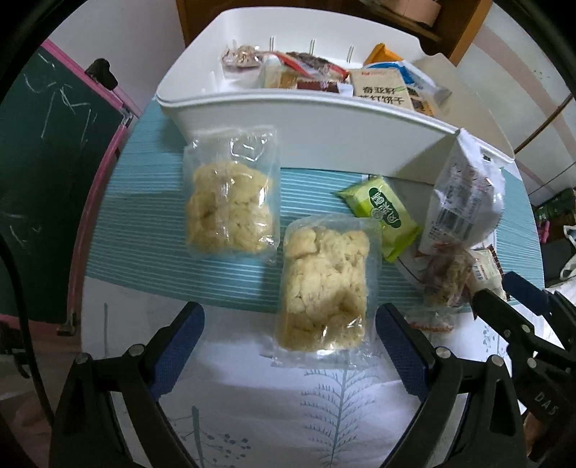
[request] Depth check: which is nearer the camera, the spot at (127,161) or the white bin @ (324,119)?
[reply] The white bin @ (324,119).
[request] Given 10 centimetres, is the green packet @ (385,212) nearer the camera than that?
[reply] No.
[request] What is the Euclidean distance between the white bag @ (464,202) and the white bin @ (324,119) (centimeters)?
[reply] 11.9 centimetres.
